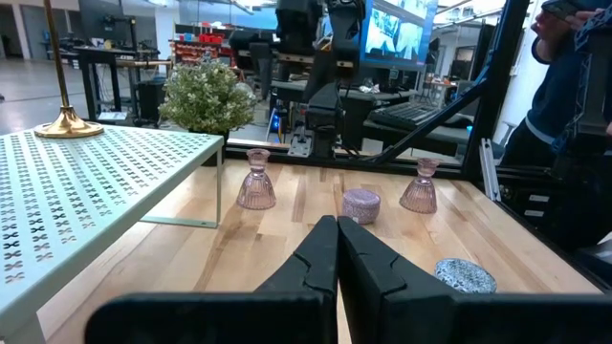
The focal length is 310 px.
<question>For alignment with the gold candle stick holder at pixel (69, 127), what lateral step should the arm take?</question>
<answer>29 cm left.</answer>
<question>how far sideways is the small patterned jar at pixel (361, 201) from the tool tip</question>
<answer>7 cm right.</answer>
